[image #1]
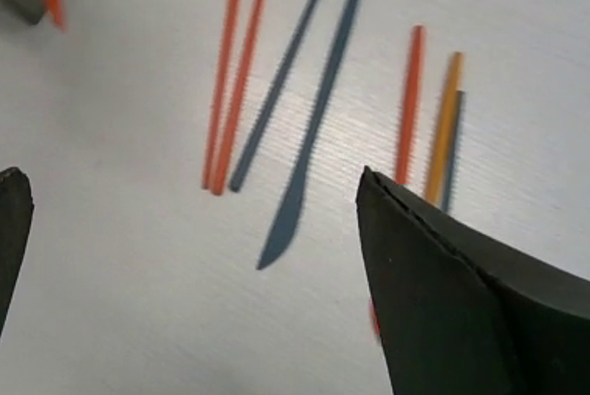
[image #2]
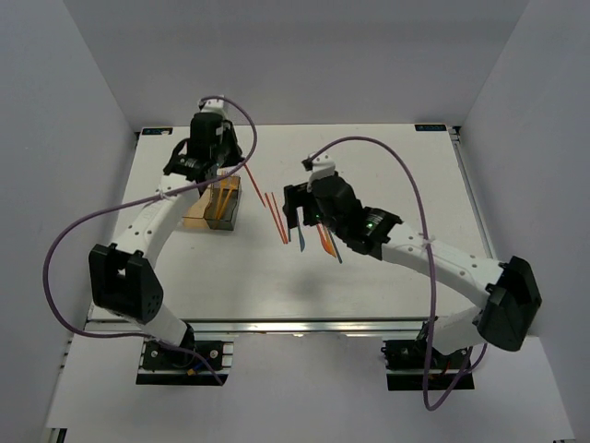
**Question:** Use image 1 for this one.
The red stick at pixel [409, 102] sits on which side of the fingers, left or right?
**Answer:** Right.

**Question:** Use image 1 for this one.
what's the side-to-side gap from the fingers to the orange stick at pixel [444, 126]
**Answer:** Right 13.6 cm.

